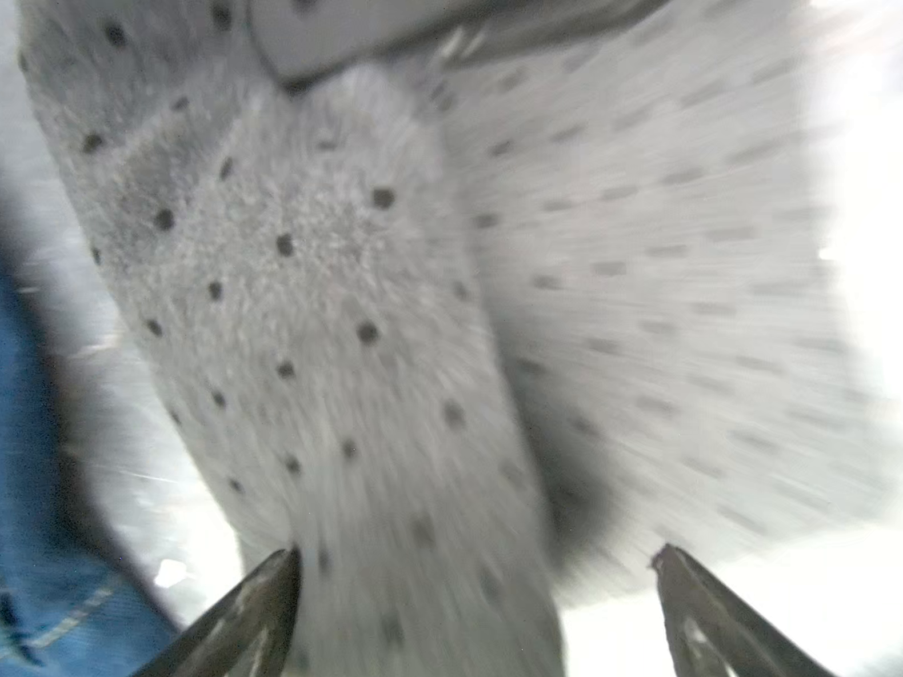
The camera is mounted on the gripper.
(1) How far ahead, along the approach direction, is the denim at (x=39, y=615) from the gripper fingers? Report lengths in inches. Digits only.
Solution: 0.5
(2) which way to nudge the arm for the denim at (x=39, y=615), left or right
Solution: left
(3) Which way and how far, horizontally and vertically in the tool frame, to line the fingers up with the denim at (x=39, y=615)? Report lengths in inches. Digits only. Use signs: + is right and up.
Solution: (-5.8, -1.8)
